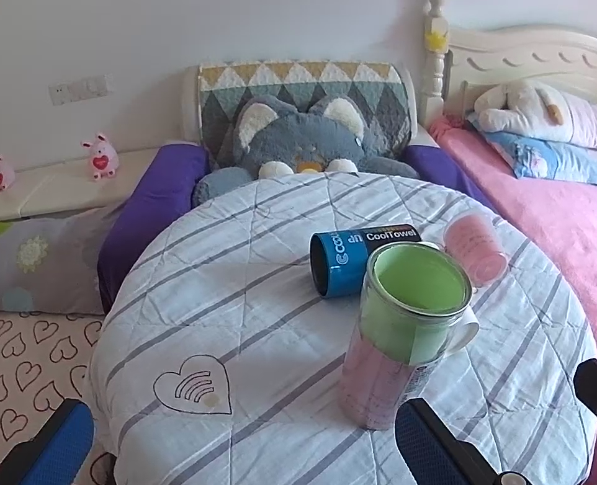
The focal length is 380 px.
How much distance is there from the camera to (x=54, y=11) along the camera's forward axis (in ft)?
3.37

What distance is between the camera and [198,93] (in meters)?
1.13

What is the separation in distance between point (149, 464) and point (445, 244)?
0.39m

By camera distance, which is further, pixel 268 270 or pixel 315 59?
pixel 315 59

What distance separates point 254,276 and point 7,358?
0.86m

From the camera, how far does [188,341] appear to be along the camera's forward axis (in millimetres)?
335

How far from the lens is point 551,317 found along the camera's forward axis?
1.205 feet

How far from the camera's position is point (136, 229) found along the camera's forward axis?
75.8 cm

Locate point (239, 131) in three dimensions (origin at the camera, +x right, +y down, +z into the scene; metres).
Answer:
(-0.165, -0.330, 1.085)

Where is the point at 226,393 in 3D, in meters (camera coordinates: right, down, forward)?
(-0.057, 0.123, 0.291)

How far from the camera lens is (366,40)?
1.22 metres

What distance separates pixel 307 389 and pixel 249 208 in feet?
0.98

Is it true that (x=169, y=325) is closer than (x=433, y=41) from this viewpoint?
Yes

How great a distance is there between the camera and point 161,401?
281 mm

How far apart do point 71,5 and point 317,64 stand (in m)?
0.93

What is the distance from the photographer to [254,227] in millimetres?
496

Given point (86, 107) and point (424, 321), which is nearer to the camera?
point (424, 321)

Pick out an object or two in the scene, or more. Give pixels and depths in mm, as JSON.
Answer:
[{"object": "white paper cup", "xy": [466, 333], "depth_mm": 317}]
